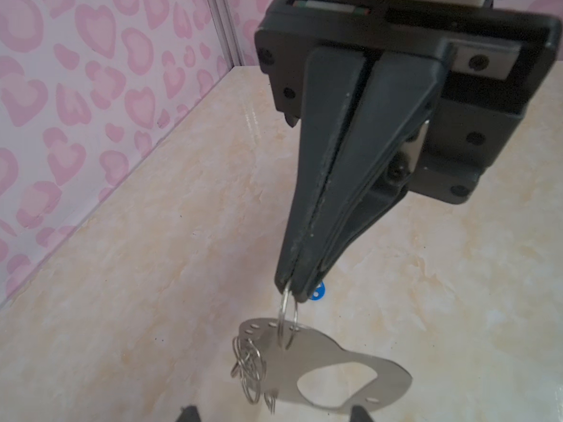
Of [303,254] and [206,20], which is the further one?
[206,20]

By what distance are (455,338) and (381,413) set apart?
0.305 feet

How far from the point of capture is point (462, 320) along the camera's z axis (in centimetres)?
29.4

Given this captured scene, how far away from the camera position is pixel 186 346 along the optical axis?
33.1 centimetres

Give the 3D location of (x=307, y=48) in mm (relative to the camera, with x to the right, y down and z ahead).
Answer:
(9, -56, 126)

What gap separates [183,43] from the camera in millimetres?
701

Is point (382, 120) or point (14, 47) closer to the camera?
point (382, 120)

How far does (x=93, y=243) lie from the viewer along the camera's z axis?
47.6cm

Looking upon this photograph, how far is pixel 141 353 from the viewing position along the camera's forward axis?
13.19 inches

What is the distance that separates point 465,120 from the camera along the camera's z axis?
0.126 meters

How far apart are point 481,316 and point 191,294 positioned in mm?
303

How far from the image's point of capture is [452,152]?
0.455 ft

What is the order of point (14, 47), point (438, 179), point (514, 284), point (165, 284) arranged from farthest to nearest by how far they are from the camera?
point (14, 47) → point (165, 284) → point (514, 284) → point (438, 179)

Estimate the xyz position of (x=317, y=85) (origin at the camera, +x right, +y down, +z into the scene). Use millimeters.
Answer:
(12, -40, 116)

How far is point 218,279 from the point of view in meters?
0.382

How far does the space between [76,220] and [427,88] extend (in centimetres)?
59.1

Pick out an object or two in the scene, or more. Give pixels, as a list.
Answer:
- keyring (281, 322)

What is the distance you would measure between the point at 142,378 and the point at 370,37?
1.128 feet
